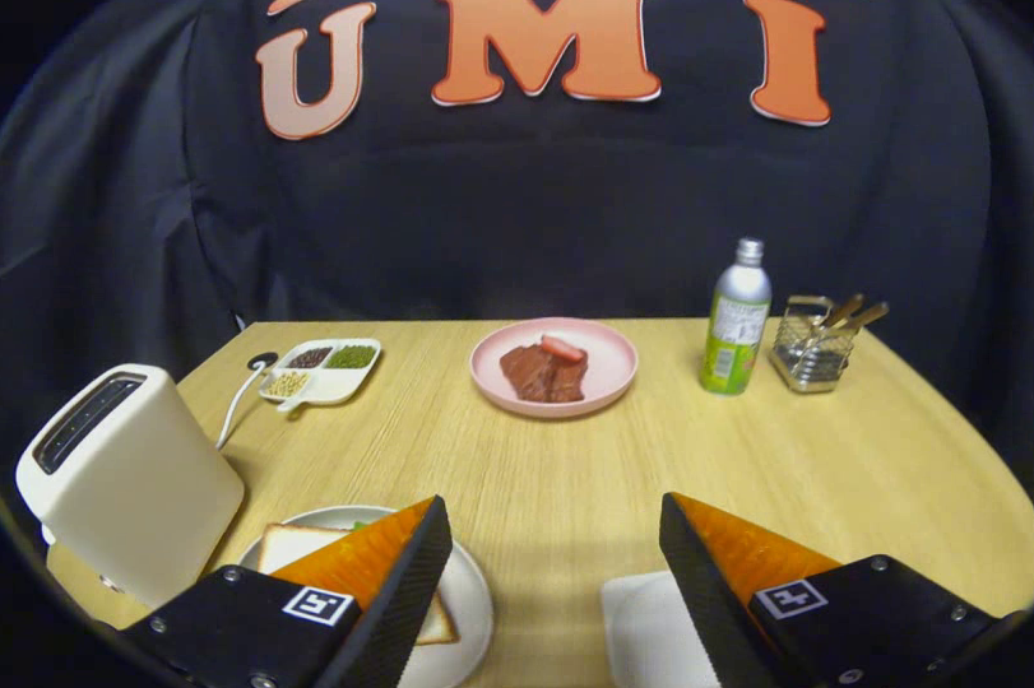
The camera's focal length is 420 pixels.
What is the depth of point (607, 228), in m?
0.68
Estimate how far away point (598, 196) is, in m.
0.65
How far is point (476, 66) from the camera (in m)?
0.53
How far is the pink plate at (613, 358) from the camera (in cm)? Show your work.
Physical span ≈ 20.7 cm
Edge pixels: (471, 367), (636, 367)
Span in the image = 636 − 471 = 165 px
Distance = focal length × physical span / span in the image = 420 × 20.7 / 165 = 52.7 cm
